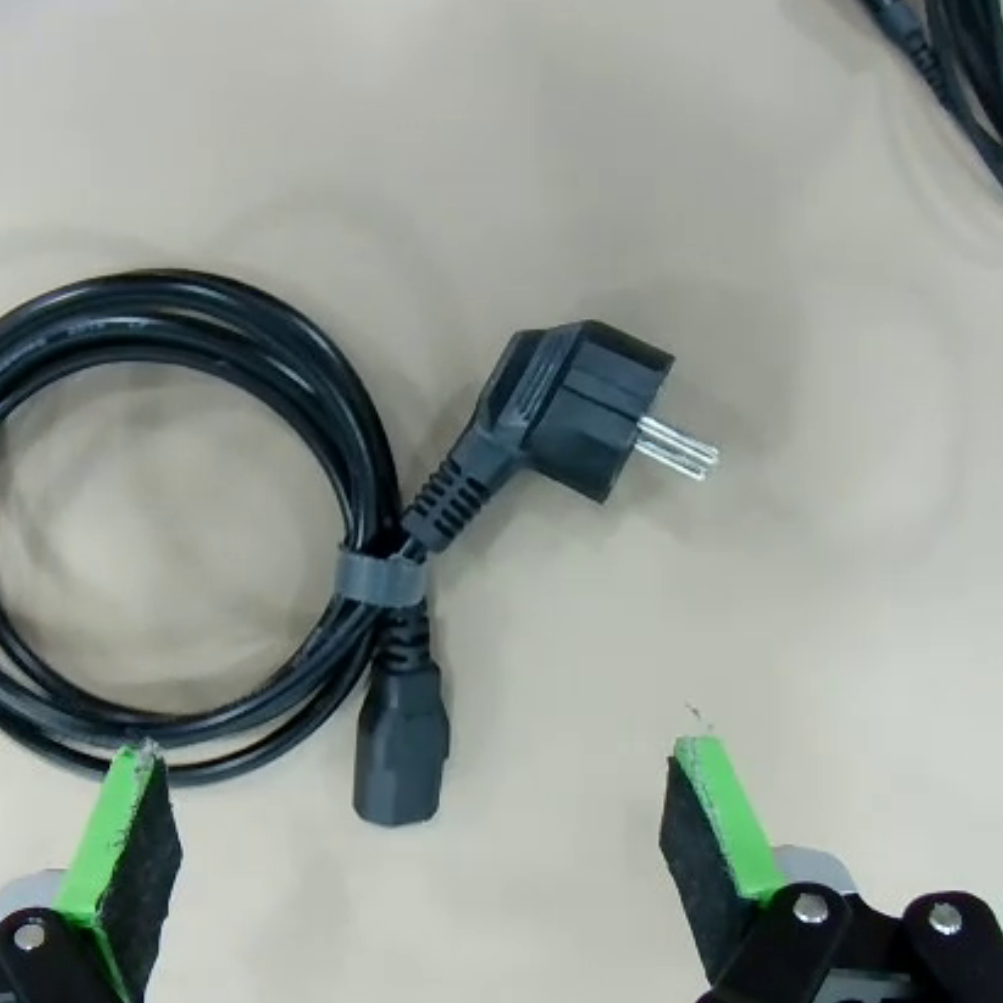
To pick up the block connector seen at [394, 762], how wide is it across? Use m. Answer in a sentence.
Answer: The width across the block connector seen at [394, 762] works out to 0.021 m.
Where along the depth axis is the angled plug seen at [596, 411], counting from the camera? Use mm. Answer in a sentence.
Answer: Looking through the camera, the angled plug seen at [596, 411] is about 182 mm away.
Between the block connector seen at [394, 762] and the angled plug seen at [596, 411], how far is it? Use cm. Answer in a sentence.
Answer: The real-world distance between the angled plug seen at [596, 411] and the block connector seen at [394, 762] is approximately 9.8 cm.
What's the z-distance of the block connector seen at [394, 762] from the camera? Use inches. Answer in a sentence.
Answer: Looking through the camera, the block connector seen at [394, 762] is about 8.4 in away.
